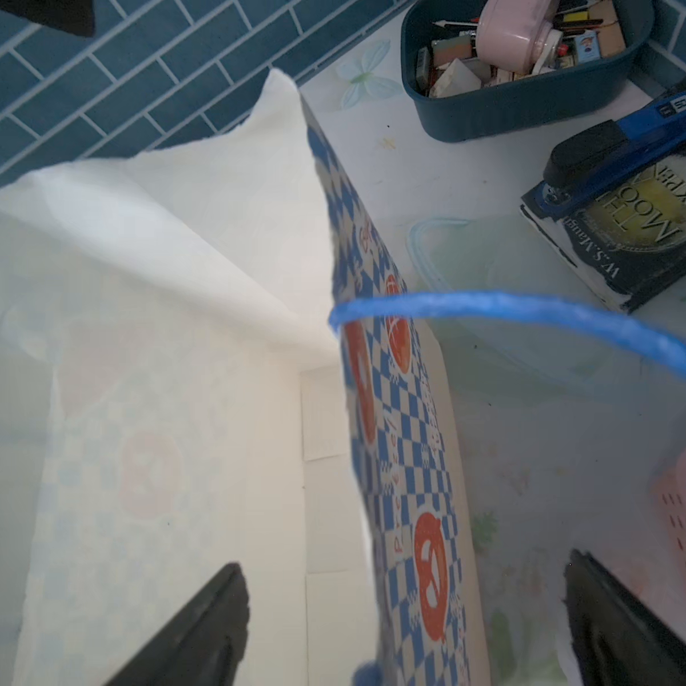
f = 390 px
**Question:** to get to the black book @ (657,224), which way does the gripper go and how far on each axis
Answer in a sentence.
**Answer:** Along the gripper's own axes, the black book @ (657,224) is offset from the fingertips by 0.24 m to the right, 0.03 m up and 0.31 m forward.

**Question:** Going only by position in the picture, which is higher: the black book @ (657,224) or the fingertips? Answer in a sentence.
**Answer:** The black book @ (657,224) is higher in the picture.

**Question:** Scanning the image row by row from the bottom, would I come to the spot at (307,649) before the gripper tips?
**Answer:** Yes.

